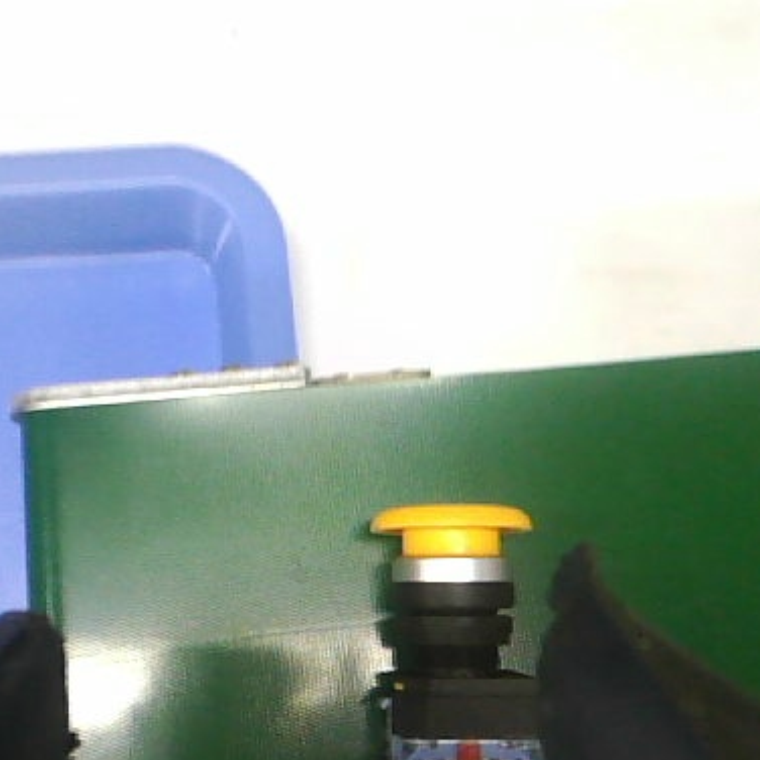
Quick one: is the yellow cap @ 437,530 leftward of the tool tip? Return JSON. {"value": false}
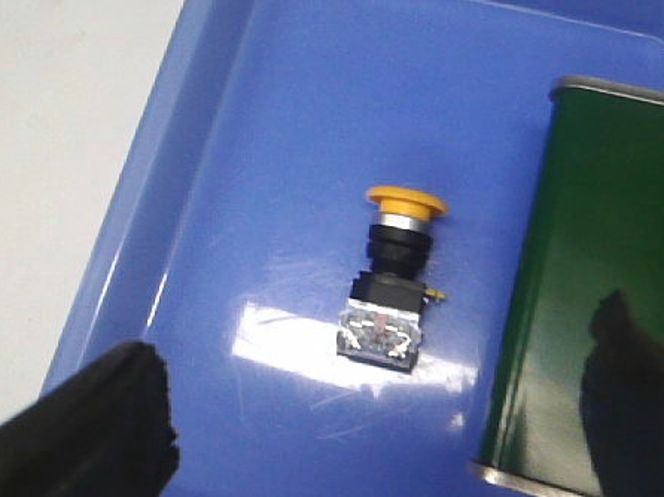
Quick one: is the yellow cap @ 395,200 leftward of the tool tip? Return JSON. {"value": false}
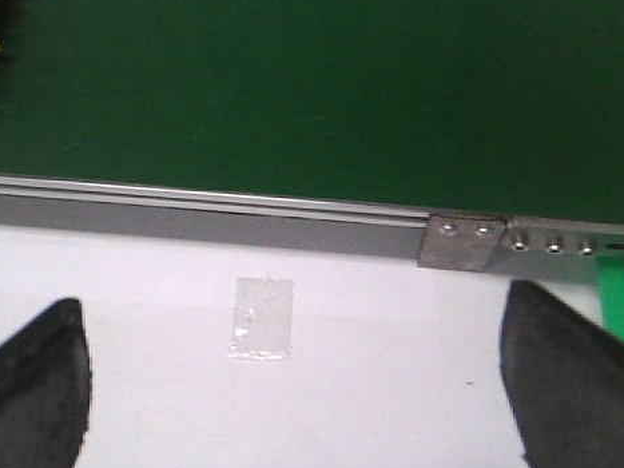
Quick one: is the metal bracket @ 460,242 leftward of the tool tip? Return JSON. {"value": false}
